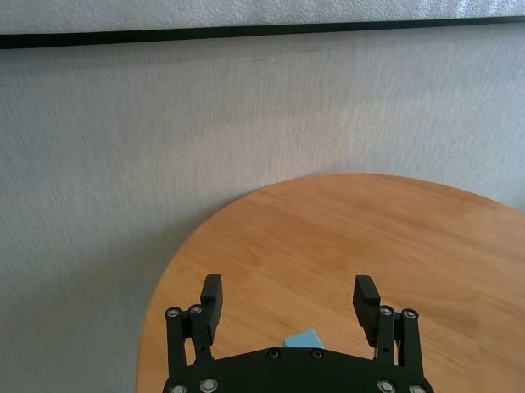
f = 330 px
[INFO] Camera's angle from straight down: 56°
